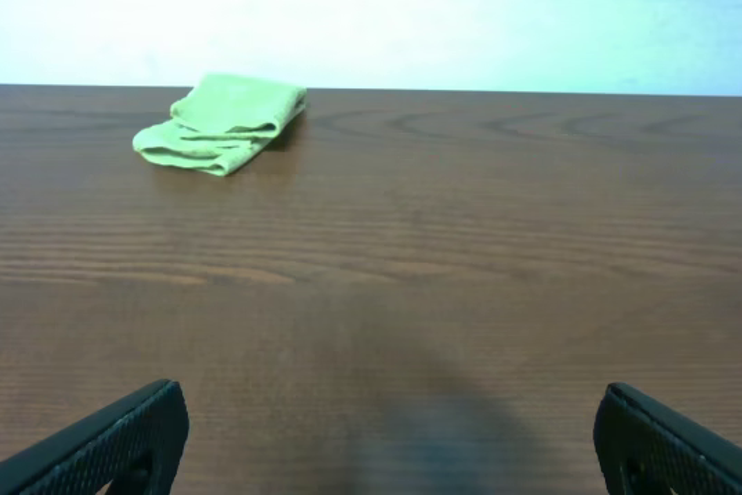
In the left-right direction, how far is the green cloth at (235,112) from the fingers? Left: 6.2 inches
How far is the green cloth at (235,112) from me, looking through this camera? Approx. 18.2 inches
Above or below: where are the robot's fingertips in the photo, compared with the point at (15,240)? Below
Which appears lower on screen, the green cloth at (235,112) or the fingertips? The fingertips
